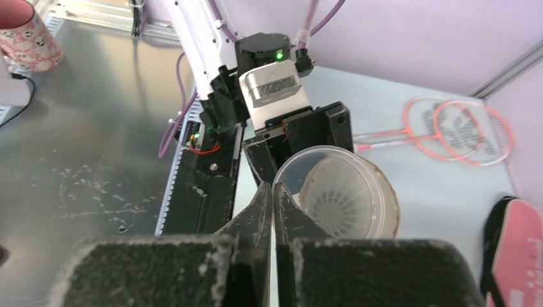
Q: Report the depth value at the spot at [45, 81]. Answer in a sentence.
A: The spot at [45, 81] lies at roughly 589 mm from the camera.
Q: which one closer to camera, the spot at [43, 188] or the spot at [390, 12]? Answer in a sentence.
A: Looking at the spot at [43, 188] and the spot at [390, 12], what sits nearer the lens is the spot at [43, 188].
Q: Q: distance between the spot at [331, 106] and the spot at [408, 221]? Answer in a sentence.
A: The estimated distance from the spot at [408, 221] to the spot at [331, 106] is 470 mm.
